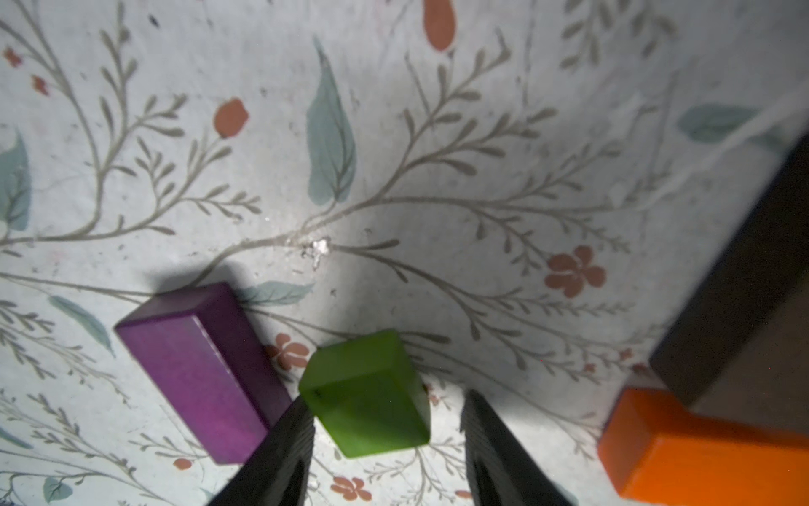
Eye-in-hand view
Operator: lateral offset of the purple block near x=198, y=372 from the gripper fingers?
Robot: left by 0.056 m
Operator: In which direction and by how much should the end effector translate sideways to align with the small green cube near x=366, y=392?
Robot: left by 0.008 m
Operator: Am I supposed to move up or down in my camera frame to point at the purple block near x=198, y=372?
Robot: up
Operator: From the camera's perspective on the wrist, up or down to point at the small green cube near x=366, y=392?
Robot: up
